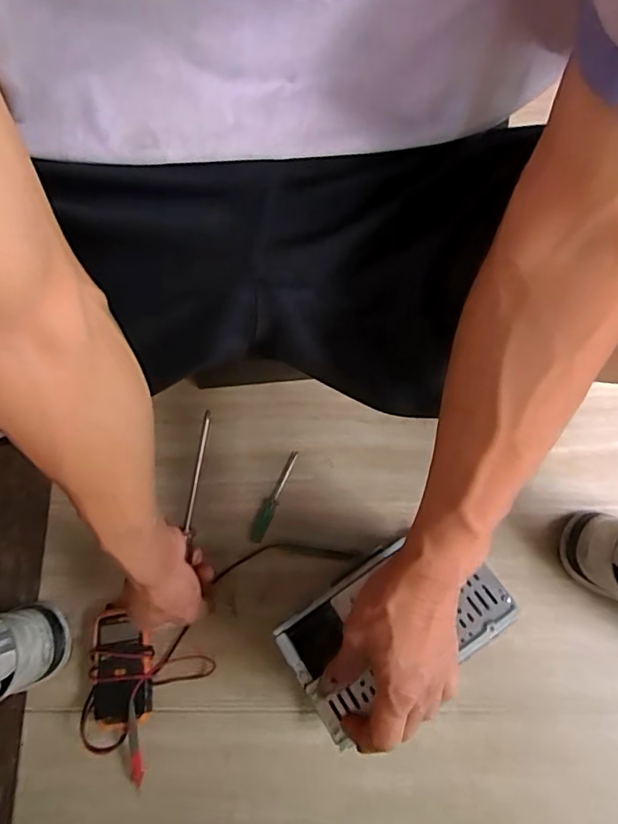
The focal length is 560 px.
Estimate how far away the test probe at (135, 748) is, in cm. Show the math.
Opposite edges: (131, 696), (137, 789)
Actual size ≈ 9.6 cm
Size in the image = √((137 - 131)² + (789 - 696)²) = 93 px
Depth = focal length × actual size / size in the image = 560 × 9.6 / 93 = 57.8 cm
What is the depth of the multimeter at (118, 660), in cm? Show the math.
Opposite edges: (121, 609), (121, 725)
Actual size ≈ 12.5 cm
Size in the image = 725 - 609 = 116 px
Depth = focal length × actual size / size in the image = 560 × 12.5 / 116 = 60.3 cm
